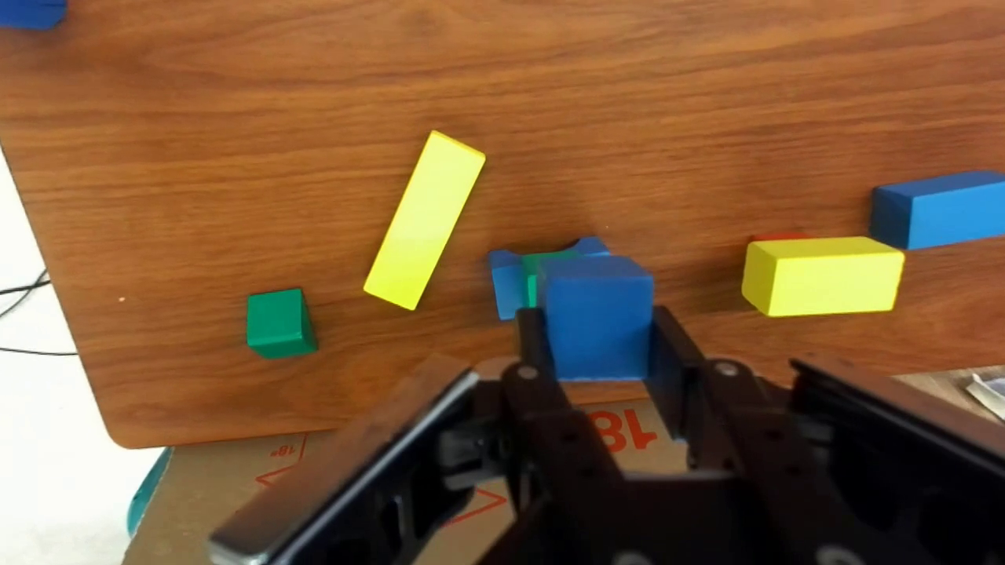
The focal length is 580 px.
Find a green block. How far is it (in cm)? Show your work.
Pixel: (280, 334)
Edges: (274, 292), (284, 357)
Apparent size = √((284 - 274)² + (357 - 292)²) = 66 px
Physical size ≈ 3.6 cm
Depth = focal length · physical size / apparent size = 580 · 3.6 / 66 = 31.6 cm
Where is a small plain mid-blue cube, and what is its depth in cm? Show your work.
Pixel: (594, 289)
Edges: (546, 318), (651, 318)
Apparent size = 651 - 546 = 105 px
Physical size ≈ 3.0 cm
Depth = focal length · physical size / apparent size = 580 · 3.0 / 105 = 16.6 cm
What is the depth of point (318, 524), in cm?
8.3
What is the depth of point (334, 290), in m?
0.314
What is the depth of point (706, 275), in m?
0.322
